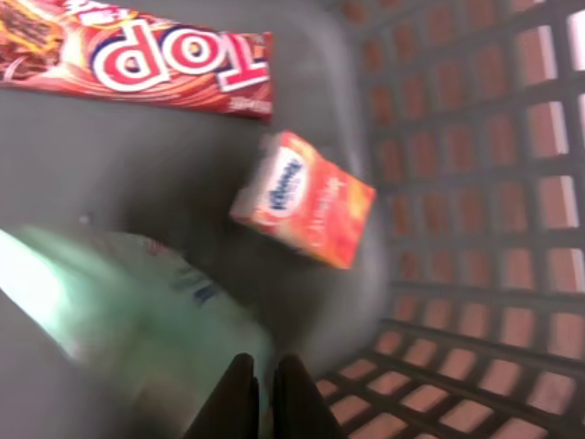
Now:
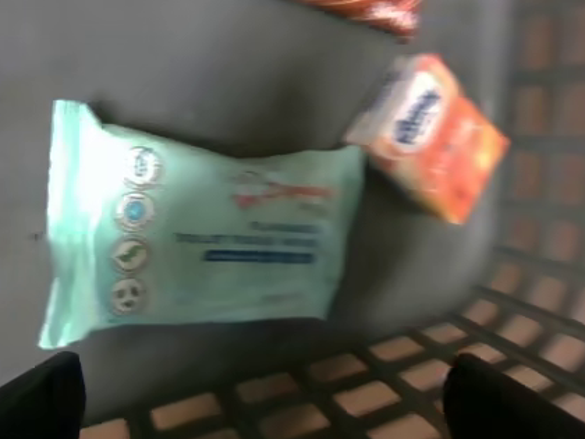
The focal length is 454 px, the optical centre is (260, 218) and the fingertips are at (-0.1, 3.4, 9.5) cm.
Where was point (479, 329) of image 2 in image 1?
[387, 359]
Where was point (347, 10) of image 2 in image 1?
[209, 107]
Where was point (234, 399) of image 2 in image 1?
out of view
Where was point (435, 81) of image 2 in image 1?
[295, 153]
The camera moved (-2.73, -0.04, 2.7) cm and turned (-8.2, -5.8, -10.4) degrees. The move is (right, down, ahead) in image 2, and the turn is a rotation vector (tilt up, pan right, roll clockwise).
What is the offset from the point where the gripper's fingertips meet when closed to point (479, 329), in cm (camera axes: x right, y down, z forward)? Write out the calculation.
Same point in image 1: (387, 359)
Lens distortion: small
Corrected for the turn = (387, 359) rotated by (8.2, 5.8, 10.4) degrees = (410, 318)
Shift in x = 410 - 479 = -69 px
Pixels from centre = 410 - 260 = 150 px
Depth = (focal length × move right - pixels from centre × move ahead) / shift = (454 × (-2.73) - 150 × 2.7) / (-69) = (-1239.42 - 405) / (-69) = -1644.42 / (-69) = 23.8 cm
Right of the camera = (x - centre x) × depth / focal length = (479 - 260) × 23.8 / 454 = 11.5 cm
Down from the camera = (y - centre y) × depth / focal length = (329 - 218) × 23.8 / 454 = 5.8 cm
From the fingertips = (right, down, depth) - fingertips = (11.5, 5.8, 23.8) - (-0.1, 3.4, 9.5) = (11.6, 2.4, 14.3) cm
Between the fingers? no
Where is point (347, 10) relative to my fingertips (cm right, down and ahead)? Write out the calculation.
Same point in image 1: (209, 107)
Lens distortion: small
Corrected for the turn = (209, 107) rotated by (8.2, 5.8, 10.4) degrees = (281, 32)
Shift in x = 281 - 347 = -66 px
Pixels from centre = 281 - 260 = 21 px
Depth = (focal length × move right - pixels from centre × move ahead) / shift = (454 × (-2.73) - 21 × 2.7) / (-66) = (-1239.42 - 56.7) / (-66) = -1296.12 / (-66) = 19.6 cm
Right of the camera = (x - centre x) × depth / focal length = (347 - 260) × 19.6 / 454 = 3.8 cm
Down from the camera = (y - centre y) × depth / focal length = (10 - 218) × 19.6 / 454 = -9.0 cm
From the fingertips = (right, down, depth) - fingertips = (3.8, -9.0, 19.6) - (-0.1, 3.4, 9.5) = (3.9, -12.4, 10.1) cm
Between the fingers? no
